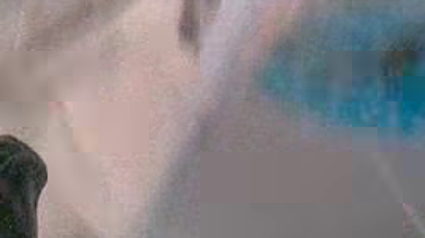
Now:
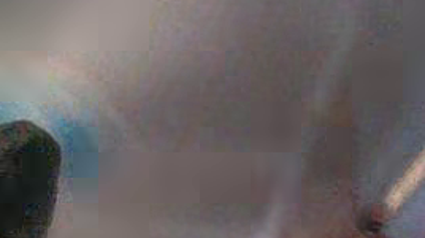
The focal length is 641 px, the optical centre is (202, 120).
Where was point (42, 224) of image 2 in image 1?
on the gripper
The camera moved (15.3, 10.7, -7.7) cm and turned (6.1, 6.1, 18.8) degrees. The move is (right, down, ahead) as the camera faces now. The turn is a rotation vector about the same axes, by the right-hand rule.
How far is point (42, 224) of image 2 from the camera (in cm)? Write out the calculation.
Same point in image 1: it moves with the camera, so can't triangulate
Estimated depth ≈ 9.6 cm
